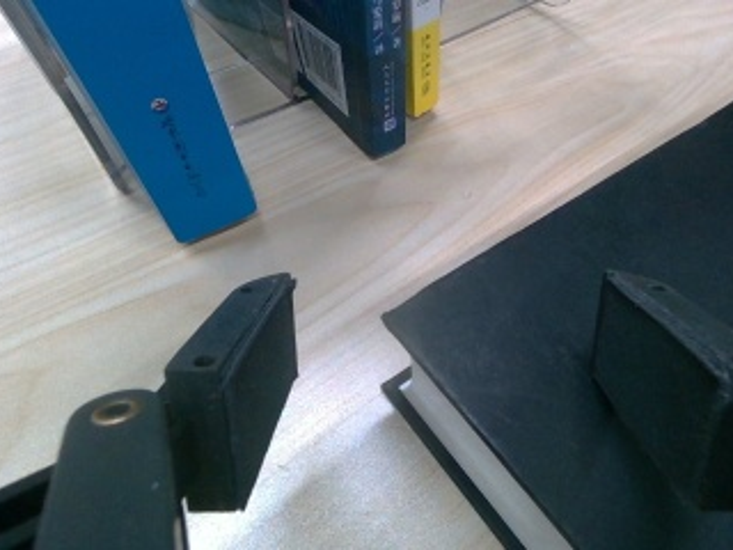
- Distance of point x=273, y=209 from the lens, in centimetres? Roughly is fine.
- 18 centimetres
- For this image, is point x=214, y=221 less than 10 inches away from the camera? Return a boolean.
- true
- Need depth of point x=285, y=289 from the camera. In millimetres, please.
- 96 millimetres
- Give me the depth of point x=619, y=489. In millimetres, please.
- 82 millimetres
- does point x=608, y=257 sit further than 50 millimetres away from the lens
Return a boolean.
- true
